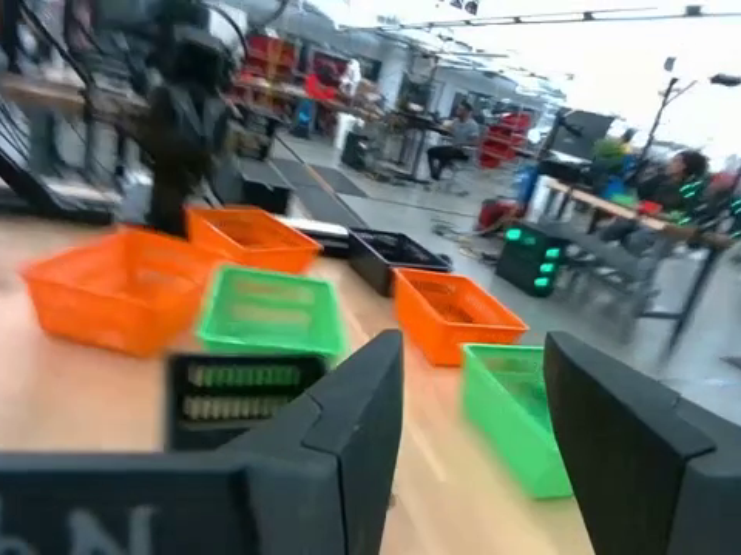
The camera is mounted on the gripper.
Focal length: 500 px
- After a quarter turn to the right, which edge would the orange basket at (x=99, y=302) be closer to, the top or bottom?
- Top.
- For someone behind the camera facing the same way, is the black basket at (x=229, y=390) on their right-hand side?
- No.
